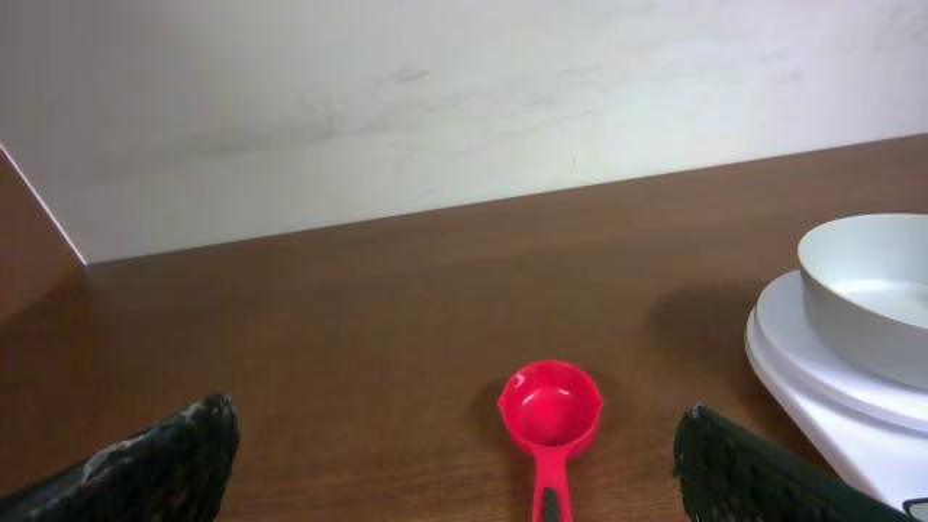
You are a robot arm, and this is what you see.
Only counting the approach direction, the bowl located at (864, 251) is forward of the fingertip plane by 8 inches.
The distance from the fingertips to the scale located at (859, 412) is 10 inches.
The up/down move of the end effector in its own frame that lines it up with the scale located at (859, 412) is 4 inches down.
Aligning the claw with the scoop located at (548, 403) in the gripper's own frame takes 2 inches right and 6 inches down.
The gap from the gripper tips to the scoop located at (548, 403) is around 9 inches.
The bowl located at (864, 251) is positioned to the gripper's right.
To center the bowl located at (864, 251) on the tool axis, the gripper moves 10 inches right and 2 inches down.
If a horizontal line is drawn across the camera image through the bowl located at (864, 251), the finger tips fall below it.
